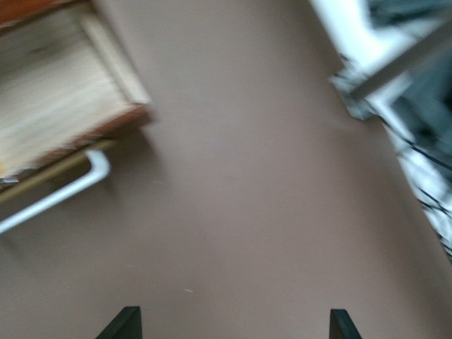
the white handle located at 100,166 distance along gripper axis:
25 centimeters.
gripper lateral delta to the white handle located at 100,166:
Left 19 centimeters.
